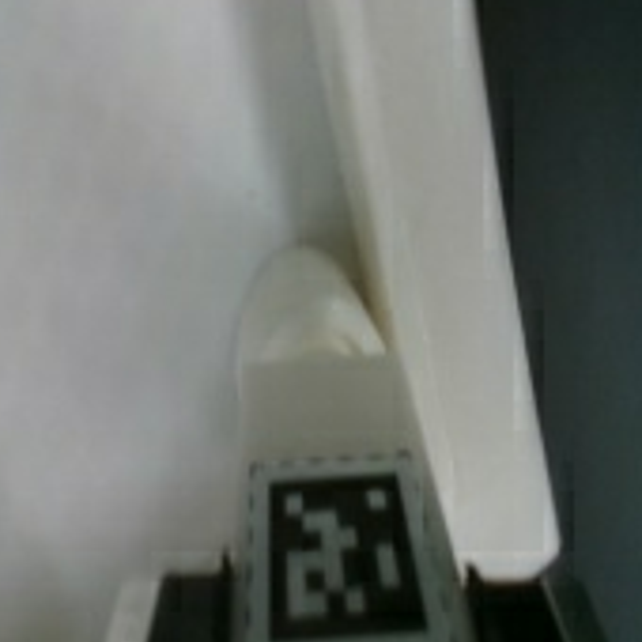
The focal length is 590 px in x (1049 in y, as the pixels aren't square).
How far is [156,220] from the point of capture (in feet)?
0.46

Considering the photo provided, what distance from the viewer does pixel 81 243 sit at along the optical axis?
0.448 ft

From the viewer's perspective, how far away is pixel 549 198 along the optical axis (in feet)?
0.53

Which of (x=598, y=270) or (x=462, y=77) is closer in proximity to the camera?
(x=462, y=77)

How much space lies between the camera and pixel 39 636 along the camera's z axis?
150 mm

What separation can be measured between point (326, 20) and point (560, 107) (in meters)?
0.07

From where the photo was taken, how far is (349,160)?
5.76 inches

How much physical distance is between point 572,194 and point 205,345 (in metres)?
0.10

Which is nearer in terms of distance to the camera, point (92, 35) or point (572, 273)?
point (92, 35)

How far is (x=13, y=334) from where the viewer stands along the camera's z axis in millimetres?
137

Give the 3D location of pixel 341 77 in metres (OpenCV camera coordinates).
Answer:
(0.005, -0.033, 0.142)

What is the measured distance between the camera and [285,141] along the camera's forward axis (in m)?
0.14

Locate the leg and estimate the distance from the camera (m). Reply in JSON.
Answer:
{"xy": [443, 232], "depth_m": 0.126}

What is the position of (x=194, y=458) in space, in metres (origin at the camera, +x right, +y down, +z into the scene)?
(-0.032, 0.020, 0.151)

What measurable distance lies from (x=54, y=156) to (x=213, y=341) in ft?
0.14

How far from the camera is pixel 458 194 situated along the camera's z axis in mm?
125

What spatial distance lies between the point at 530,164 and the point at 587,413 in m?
0.05

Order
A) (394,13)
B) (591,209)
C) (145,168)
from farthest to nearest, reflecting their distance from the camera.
(591,209), (145,168), (394,13)
